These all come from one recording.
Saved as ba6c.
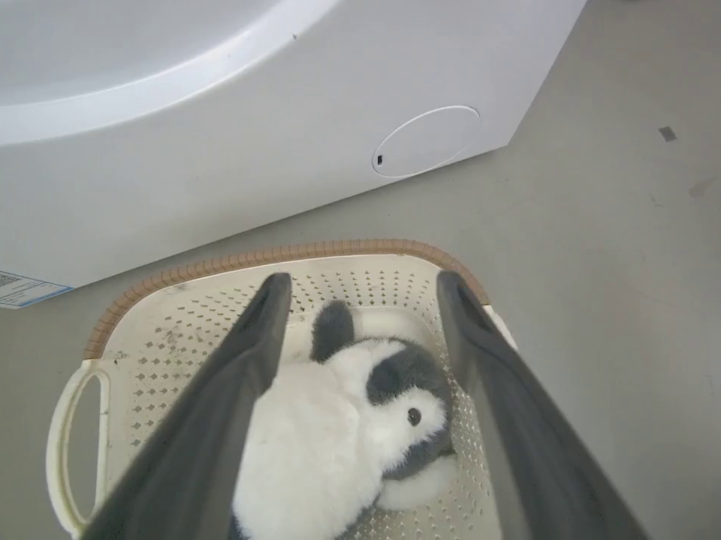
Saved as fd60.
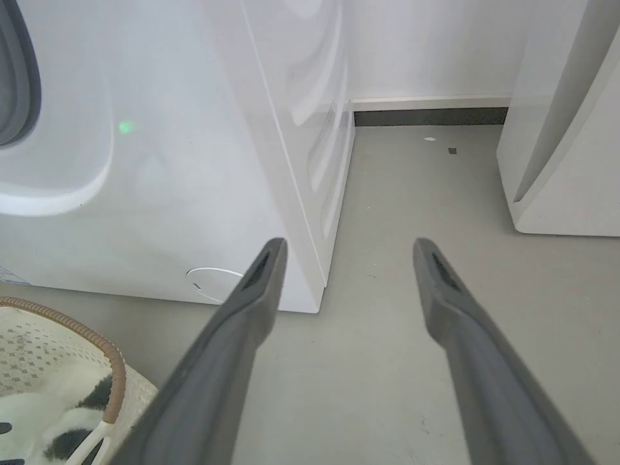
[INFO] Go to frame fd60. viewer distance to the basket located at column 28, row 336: 0.48 m
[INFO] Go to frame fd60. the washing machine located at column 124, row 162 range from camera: 0.28 m
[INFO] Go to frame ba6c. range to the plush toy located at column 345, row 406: 0.29 m
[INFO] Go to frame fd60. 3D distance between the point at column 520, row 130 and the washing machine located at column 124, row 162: 0.52 m
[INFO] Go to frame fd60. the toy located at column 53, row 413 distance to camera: 0.39 m
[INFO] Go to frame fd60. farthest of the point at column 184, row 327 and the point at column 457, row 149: the point at column 457, row 149
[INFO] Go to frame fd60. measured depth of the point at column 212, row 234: 0.34 m
